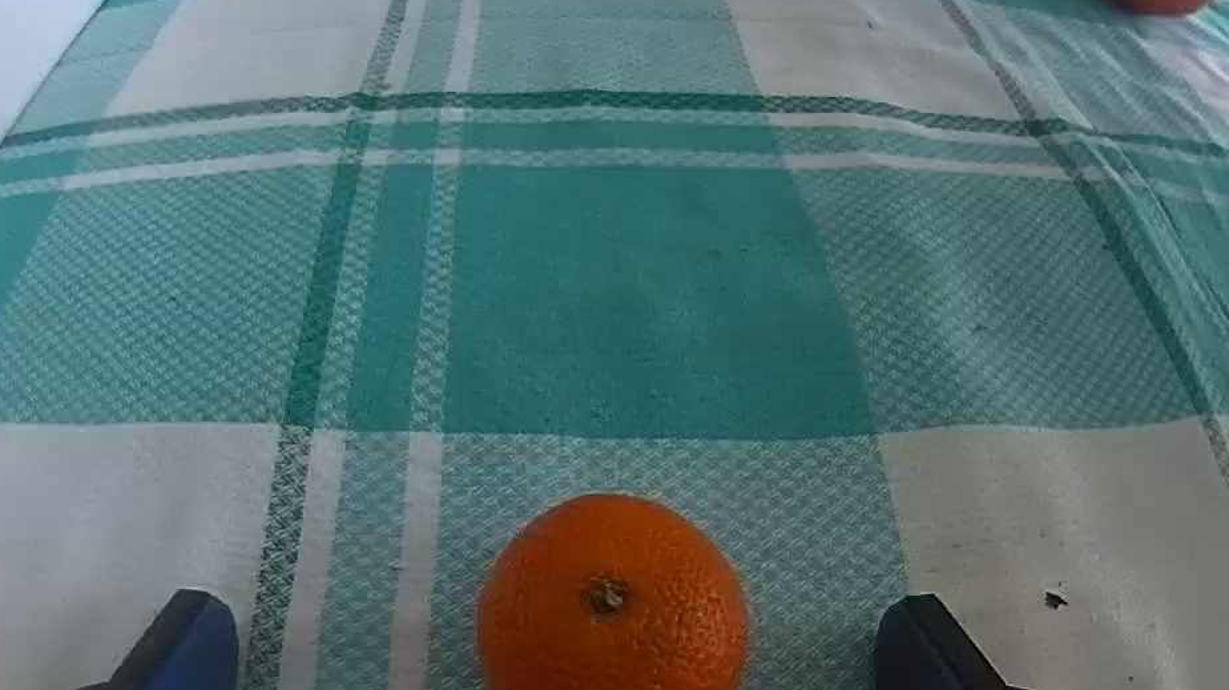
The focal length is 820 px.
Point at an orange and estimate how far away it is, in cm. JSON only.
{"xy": [613, 628], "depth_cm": 9.0}
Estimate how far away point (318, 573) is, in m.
0.119
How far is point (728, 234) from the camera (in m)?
0.162
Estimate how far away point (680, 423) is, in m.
0.135
